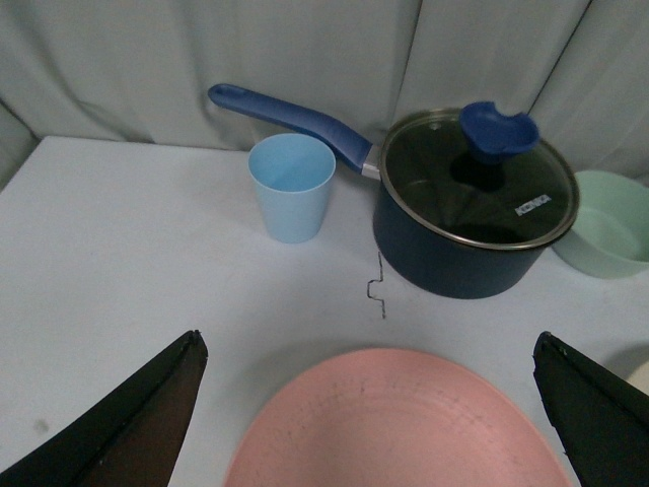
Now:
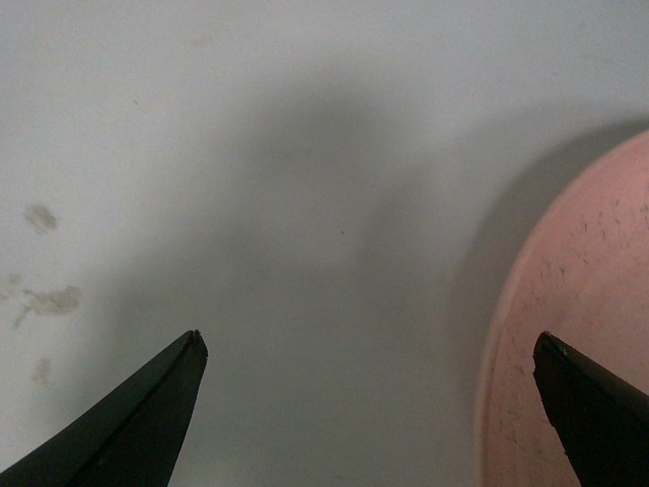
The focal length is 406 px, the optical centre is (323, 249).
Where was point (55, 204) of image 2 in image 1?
[46, 419]
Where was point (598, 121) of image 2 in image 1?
[323, 350]
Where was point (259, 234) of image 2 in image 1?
hidden
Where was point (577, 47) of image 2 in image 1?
[318, 310]
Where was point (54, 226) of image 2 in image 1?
[44, 432]
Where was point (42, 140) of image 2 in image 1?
[43, 385]
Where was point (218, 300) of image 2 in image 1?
hidden
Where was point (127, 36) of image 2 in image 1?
[92, 325]
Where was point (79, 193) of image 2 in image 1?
[59, 412]
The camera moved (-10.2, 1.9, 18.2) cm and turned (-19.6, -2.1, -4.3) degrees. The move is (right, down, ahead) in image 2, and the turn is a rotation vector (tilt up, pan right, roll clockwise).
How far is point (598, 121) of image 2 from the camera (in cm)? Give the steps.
In image 1: (323, 350)
Lens distortion: small
With the camera's turn undone = (323, 350) rotated by (19.6, 2.1, 4.3) degrees = (336, 209)
Shift in x = 336 - 598 = -262 px
Pixels from centre = 336 - 323 = 13 px
Depth = (focal length * move right - pixels from centre * move ahead) / shift = (406 * (-10.2) - 13 * 18.2) / (-262) = (-4141.2 - 236.6) / (-262) = -4377.8 / (-262) = 16.7 cm
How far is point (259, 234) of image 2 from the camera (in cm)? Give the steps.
In image 1: hidden, so can't triangulate
Depth by eye ≈ 14.3 cm
